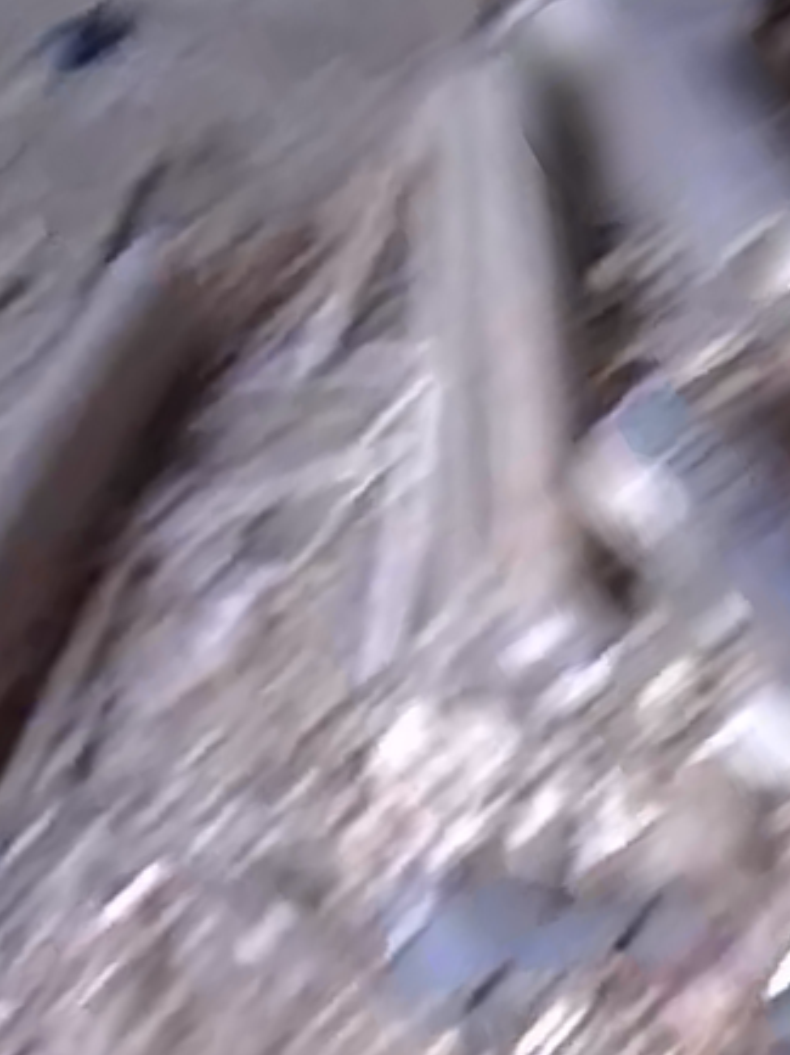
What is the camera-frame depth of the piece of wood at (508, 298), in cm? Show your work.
Edges: (484, 57), (515, 604)
Physical span parallel to the image plane: about 26.6 cm
Apparent span = sqrt((515 - 484)^2 + (604 - 57)^2) = 548 px
Focal length: about 1760 px
Distance = focal length * physical span / apparent span = 1760 * 26.6 / 548 = 85.4 cm
